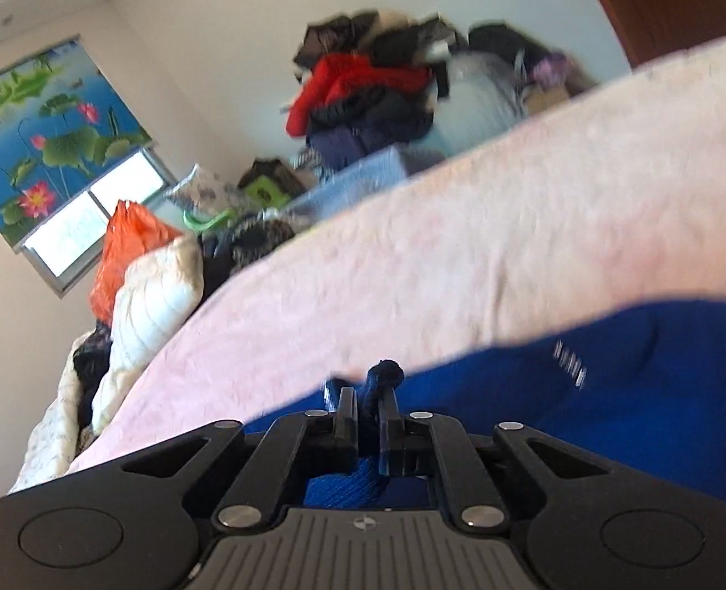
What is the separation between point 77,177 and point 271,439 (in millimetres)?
2630

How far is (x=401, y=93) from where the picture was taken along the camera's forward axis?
158.5 cm

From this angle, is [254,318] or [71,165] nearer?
[254,318]

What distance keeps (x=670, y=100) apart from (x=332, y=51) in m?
1.603

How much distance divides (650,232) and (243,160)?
2.999 meters

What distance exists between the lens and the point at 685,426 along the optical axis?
5.07 inches

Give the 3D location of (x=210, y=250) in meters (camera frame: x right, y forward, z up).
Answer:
(-0.396, 1.021, 0.117)

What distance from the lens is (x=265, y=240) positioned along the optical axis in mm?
848

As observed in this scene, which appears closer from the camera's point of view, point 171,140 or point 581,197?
point 581,197

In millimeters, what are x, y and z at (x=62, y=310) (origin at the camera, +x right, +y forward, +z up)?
(-1618, 1794, -81)

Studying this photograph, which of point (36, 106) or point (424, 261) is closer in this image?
point (424, 261)

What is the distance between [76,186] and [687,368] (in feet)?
8.772

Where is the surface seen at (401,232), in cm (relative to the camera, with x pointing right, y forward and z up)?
(4.6, 49.8, 7.6)

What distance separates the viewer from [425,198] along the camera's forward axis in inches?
21.00

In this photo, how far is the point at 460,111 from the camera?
159.1cm

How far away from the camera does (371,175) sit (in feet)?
2.925

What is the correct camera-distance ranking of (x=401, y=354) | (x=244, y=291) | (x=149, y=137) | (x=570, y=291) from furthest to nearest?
(x=149, y=137) → (x=244, y=291) → (x=401, y=354) → (x=570, y=291)

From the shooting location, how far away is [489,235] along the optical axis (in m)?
0.366

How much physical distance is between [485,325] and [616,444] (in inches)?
5.56

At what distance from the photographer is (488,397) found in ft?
0.734

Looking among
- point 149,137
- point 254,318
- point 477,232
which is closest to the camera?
point 477,232

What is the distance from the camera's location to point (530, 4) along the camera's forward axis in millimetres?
1574

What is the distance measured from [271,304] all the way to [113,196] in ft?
7.326
